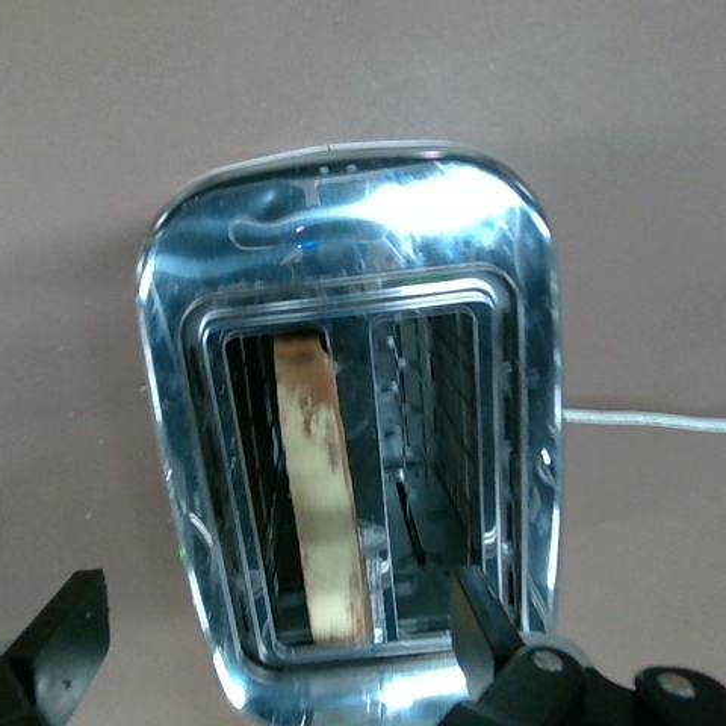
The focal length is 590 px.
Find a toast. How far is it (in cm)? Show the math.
Location: (322, 483)
Opposite edges: (291, 493), (351, 484)
Size in pixels = sqrt((351 - 291)^2 + (493 - 484)^2) = 61 px
Physical size: about 2.2 cm
Depth = focal length * physical size / size in pixels = 590 * 2.2 / 61 = 21.3 cm
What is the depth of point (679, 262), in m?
0.378
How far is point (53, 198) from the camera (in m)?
0.365
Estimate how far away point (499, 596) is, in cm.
24.7
